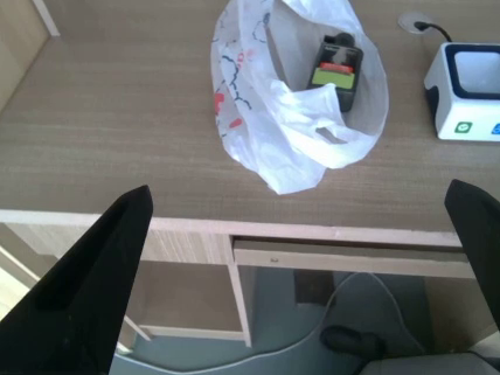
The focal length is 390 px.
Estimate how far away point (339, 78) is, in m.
0.493
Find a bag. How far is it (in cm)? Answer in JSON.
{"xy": [289, 134], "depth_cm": 35.8}
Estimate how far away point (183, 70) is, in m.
0.560
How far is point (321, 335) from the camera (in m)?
1.027
